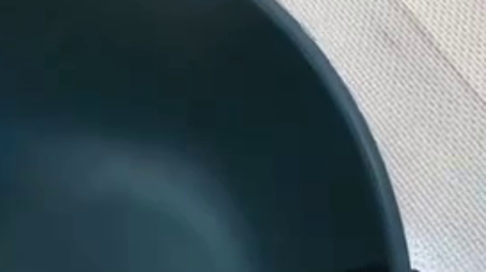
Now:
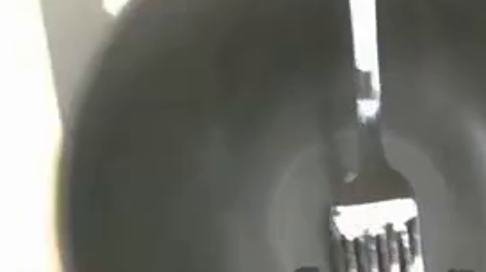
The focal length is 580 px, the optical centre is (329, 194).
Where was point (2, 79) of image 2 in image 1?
out of view
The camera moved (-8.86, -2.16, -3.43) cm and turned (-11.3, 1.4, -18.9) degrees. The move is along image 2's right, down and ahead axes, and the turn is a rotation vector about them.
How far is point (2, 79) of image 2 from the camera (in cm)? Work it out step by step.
Same point in image 1: out of view, so can't triangulate
Depth ≈ 20.1 cm
